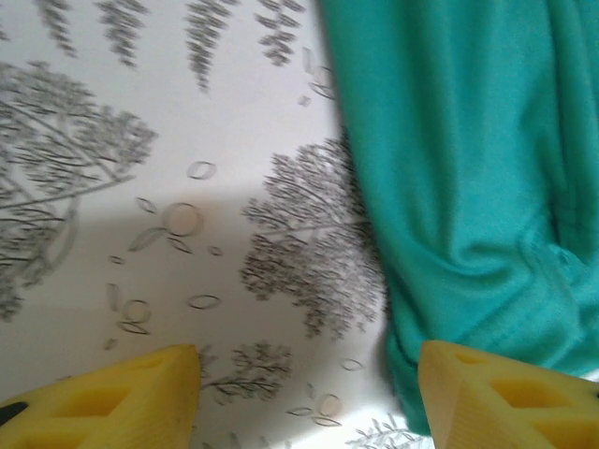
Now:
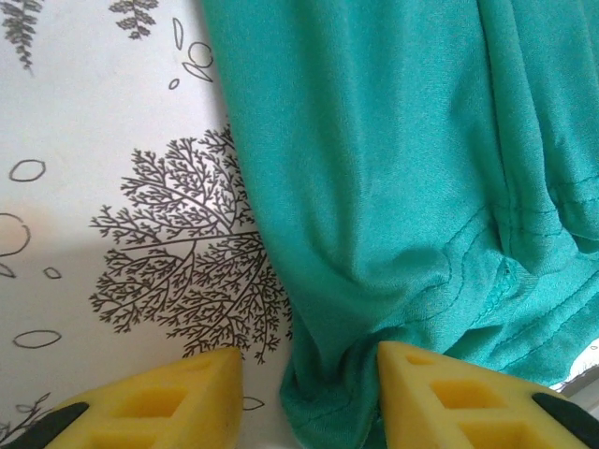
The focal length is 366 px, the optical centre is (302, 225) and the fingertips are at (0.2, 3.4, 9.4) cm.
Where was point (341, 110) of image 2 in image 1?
[442, 124]
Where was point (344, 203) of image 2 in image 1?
[443, 200]
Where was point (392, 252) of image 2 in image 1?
[476, 242]
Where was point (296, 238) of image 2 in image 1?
[400, 228]
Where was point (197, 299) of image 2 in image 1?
[316, 276]
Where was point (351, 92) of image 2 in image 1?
[451, 108]
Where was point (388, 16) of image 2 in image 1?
[477, 43]
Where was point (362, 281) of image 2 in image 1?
[454, 265]
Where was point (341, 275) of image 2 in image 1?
[437, 260]
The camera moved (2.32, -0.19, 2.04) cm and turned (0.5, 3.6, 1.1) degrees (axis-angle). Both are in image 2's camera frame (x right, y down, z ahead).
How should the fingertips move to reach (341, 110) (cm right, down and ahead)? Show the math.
Same point in image 1: (442, 124)
Lens distortion: small
With the camera's turn undone = (442, 124) rotated by (-0.5, -3.6, -1.1) degrees = (414, 127)
Shift in x = 414 - 341 = 73 px
Pixels from centre = 414 - 302 = 112 px
Depth = (focal length · move right - pixels from centre · move ahead) / shift = (366 · 2.32 - 112 · 2.04) / 73 = (849.12 - 228.48) / 73 = 620.64 / 73 = 8.5 cm
Right of the camera = (x - centre x) · depth / focal length = (341 - 302) · 8.5 / 366 = 0.9 cm
Down from the camera = (y - centre y) · depth / focal length = (110 - 225) · 8.5 / 366 = -2.7 cm
Offset = (right, down, depth) - fingertips = (0.9, -2.7, 8.5) - (0.2, 3.4, 9.4) = (0.7, -6.1, -0.9) cm
Would closing now pinch that exact spot? no
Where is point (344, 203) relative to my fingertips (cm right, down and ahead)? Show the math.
Same point in image 1: (443, 200)
Lens distortion: small
With the camera's turn undone = (443, 200) rotated by (-0.5, -3.6, -1.1) degrees = (417, 201)
Shift in x = 417 - 344 = 73 px
Pixels from centre = 417 - 302 = 115 px
Depth = (focal length · move right - pixels from centre · move ahead) / shift = (366 · 2.32 - 115 · 2.04) / 73 = (849.12 - 234.6) / 73 = 614.52 / 73 = 8.4 cm
Right of the camera = (x - centre x) · depth / focal length = (344 - 302) · 8.4 / 366 = 1.0 cm
Down from the camera = (y - centre y) · depth / focal length = (203 - 225) · 8.4 / 366 = -0.5 cm
Offset = (right, down, depth) - fingertips = (1.0, -0.5, 8.4) - (0.2, 3.4, 9.4) = (0.8, -3.9, -1.0) cm
Would closing now pinch that exact spot? no
